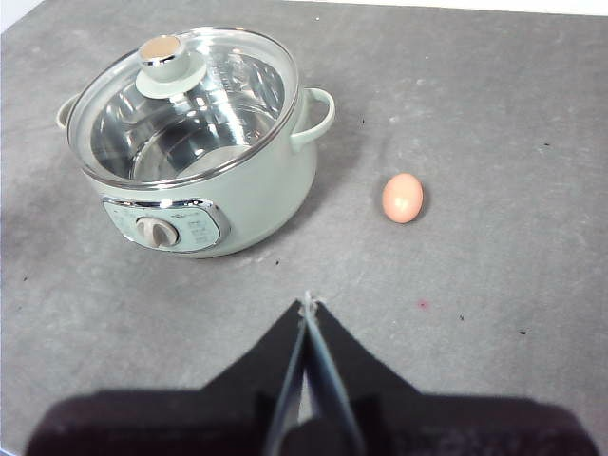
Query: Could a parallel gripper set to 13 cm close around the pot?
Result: No.
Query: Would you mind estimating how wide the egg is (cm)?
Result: 4.4
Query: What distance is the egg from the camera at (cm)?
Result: 44.8
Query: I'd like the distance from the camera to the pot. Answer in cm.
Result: 53.6
